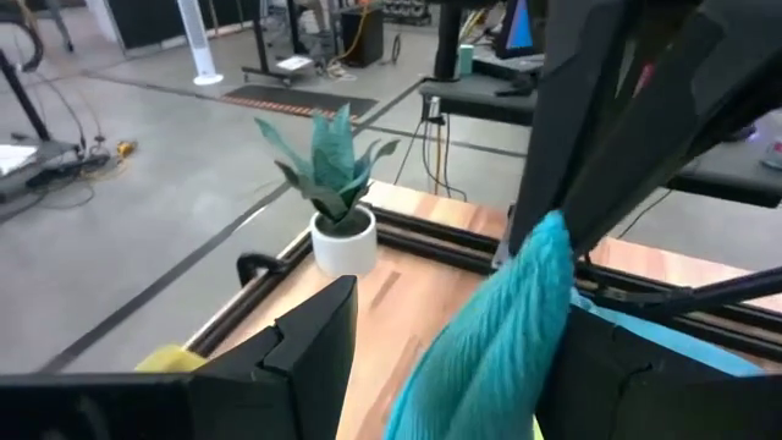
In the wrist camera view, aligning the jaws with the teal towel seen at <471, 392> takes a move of 0.6 centimetres right and 0.5 centimetres down.
